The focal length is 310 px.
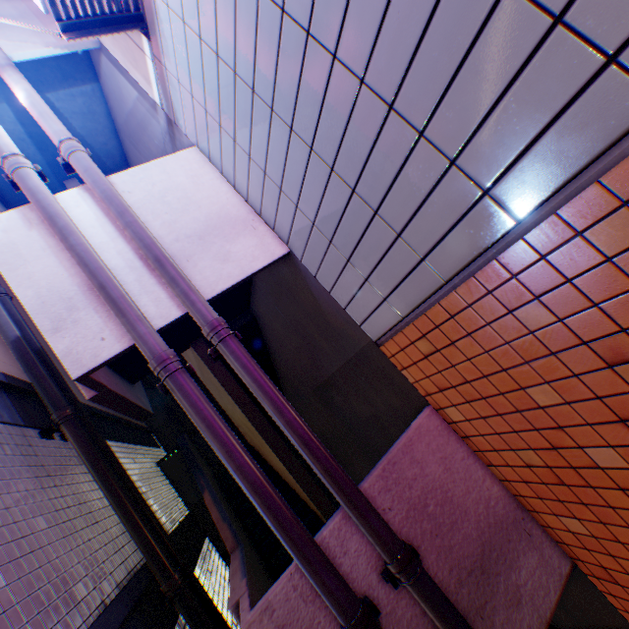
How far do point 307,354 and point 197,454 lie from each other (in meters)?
4.30

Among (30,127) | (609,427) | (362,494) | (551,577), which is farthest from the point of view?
(30,127)

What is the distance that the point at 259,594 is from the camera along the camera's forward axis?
340 cm

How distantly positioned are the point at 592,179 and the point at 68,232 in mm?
4015

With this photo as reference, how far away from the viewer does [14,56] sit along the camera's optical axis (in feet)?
14.3

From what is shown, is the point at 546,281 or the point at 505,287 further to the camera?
the point at 505,287

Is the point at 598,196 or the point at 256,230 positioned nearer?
the point at 598,196

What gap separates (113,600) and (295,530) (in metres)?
2.03

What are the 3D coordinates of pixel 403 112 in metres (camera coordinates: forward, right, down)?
(2.02, 0.57, -1.30)

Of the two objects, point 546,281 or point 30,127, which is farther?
point 30,127

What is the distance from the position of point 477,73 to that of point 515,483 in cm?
364

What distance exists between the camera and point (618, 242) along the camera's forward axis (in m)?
1.58

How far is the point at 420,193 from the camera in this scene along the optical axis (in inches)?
88.4

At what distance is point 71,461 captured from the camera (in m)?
4.18

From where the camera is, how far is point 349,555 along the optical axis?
2.84 meters

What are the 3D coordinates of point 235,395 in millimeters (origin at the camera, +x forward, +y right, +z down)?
(5762, -1449, 1485)

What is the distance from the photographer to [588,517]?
2.78 meters

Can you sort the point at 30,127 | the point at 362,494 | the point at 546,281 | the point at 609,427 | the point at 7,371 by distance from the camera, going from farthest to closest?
the point at 30,127, the point at 7,371, the point at 362,494, the point at 609,427, the point at 546,281

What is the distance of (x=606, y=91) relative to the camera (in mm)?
1336

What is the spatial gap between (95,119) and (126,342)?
18.8 feet

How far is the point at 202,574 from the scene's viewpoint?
5.89 meters

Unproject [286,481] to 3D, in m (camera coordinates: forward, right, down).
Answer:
(6.76, -0.60, 3.58)

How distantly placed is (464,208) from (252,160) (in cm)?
251
